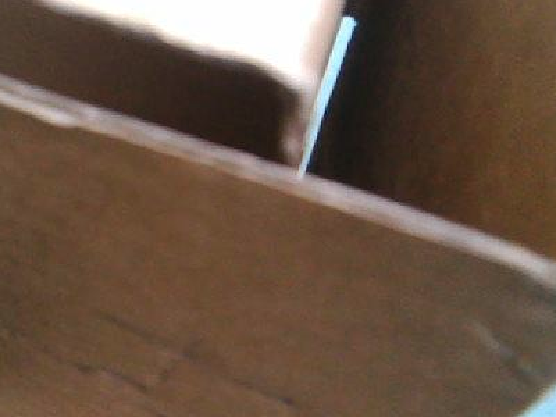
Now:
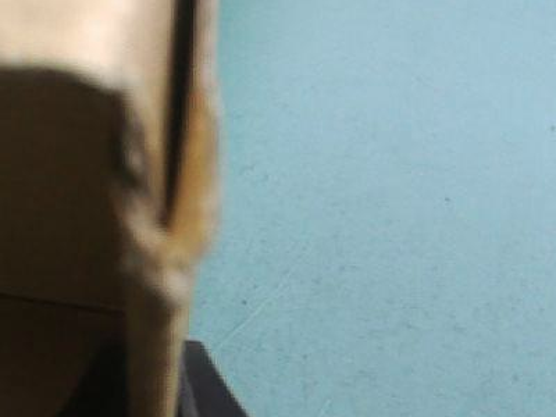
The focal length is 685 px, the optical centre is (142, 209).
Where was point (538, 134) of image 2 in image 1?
out of view
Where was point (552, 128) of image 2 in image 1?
out of view
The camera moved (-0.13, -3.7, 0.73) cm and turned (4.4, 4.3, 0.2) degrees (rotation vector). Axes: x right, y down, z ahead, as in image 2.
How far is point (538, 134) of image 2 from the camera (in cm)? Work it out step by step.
Match in image 1: out of view, so can't triangulate
Estimated depth ≈ 36.1 cm
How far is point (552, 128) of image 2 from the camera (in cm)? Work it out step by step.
Match in image 1: out of view, so can't triangulate
Estimated depth ≈ 36.6 cm
